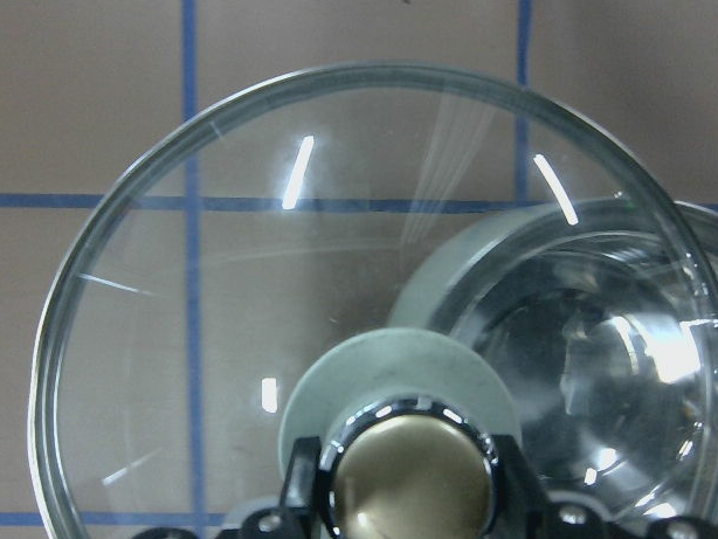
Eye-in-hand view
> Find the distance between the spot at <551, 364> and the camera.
21.5 cm.
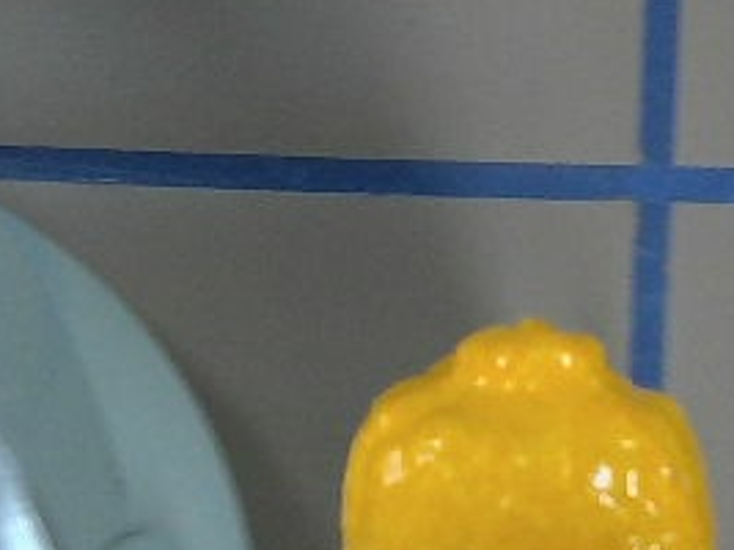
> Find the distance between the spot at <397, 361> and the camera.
35.5 cm.
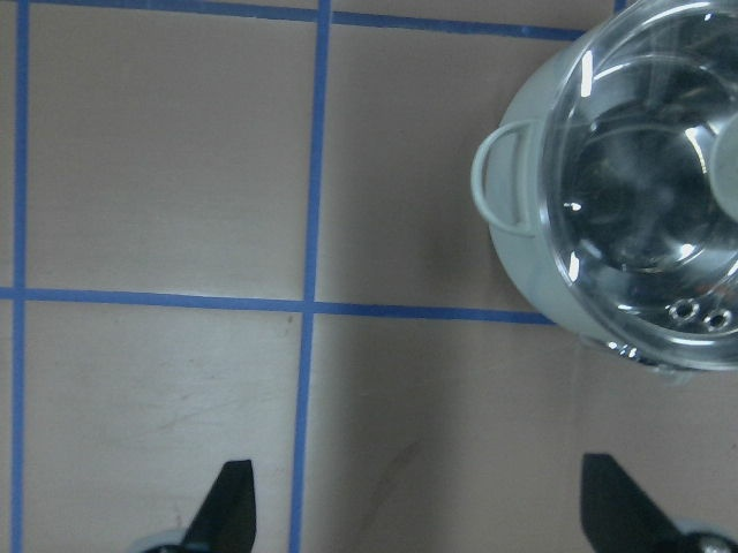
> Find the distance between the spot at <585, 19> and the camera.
43.9 cm.
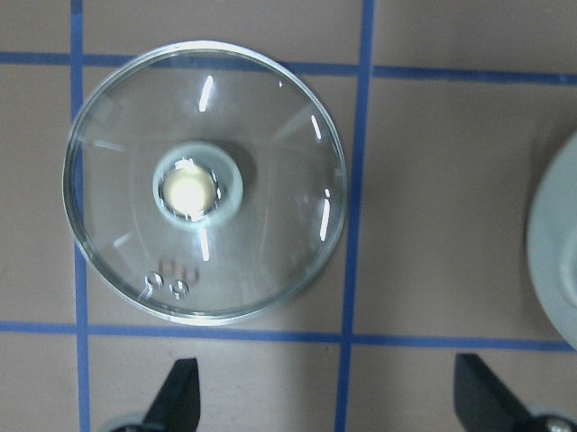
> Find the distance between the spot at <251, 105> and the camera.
34.4 cm.
